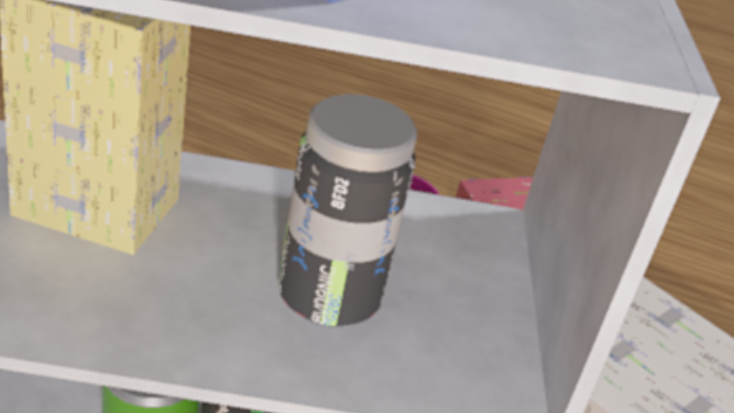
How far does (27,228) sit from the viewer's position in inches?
26.10

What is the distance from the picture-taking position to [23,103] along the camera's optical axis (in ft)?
2.022

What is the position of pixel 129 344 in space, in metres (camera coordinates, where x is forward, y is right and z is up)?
(0.594, -0.140, -0.082)

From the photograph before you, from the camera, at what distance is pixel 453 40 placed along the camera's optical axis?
1.491ft

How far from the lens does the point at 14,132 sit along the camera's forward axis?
631 millimetres

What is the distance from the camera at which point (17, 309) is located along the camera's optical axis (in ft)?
1.973

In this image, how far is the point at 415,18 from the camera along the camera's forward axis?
46.6 centimetres

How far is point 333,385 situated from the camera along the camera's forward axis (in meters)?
0.595

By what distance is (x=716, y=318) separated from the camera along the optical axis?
1.116 m

